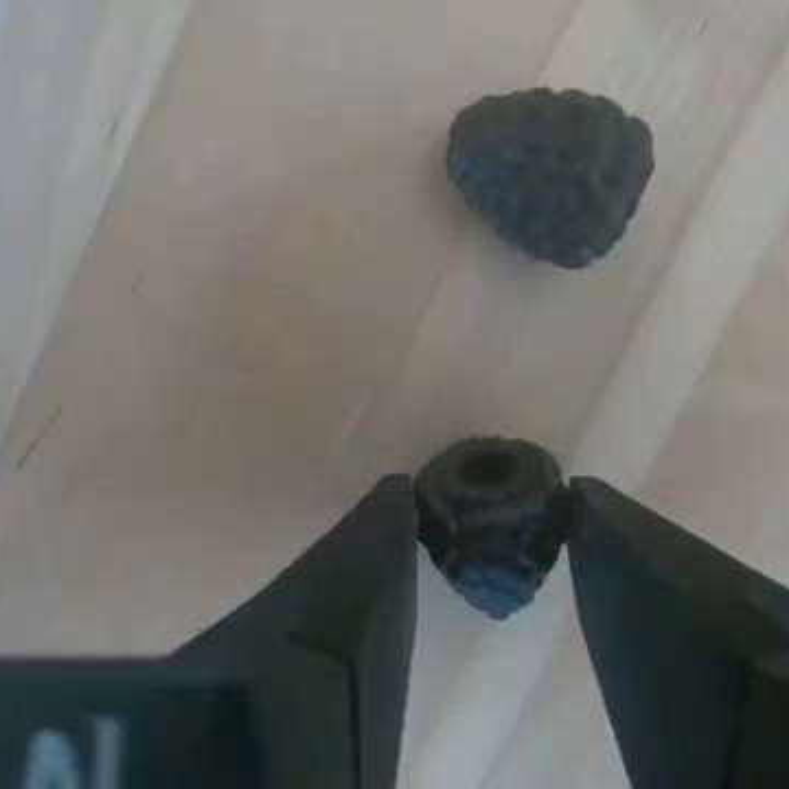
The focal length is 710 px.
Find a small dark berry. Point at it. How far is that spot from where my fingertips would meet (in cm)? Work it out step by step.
Where the fingertips would meet: pixel (481, 516), depth ≈ 10.9 cm
Small dark berry: pixel (487, 522), depth ≈ 9.7 cm
Ahead = object depth − fingertip depth = 9.7 − 10.9 = -1.2 cm
Right of the fingertips ≈ 0.0 cm
Down from the fingertips ≈ -0.1 cm
Distance = √(ahead² + right² + down²) = √((-1.2)² + 0.0² + (-0.1)²) = 1.2 cm
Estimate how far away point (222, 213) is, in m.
0.10
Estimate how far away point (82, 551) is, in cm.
10.4
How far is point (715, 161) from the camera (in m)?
0.11
